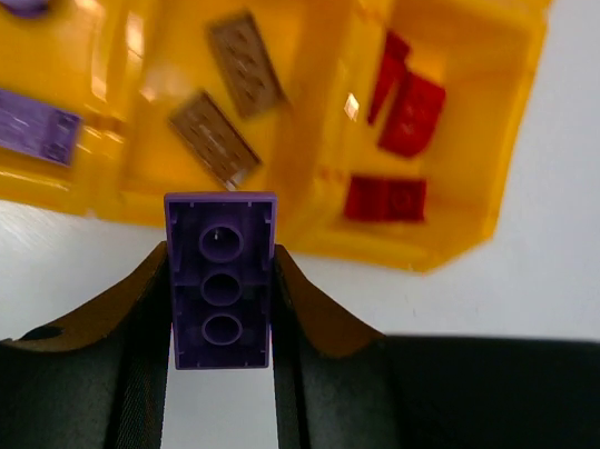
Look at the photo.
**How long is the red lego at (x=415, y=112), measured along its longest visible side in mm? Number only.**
56

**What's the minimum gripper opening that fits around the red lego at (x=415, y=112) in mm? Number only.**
34

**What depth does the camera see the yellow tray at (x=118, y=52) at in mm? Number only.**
215

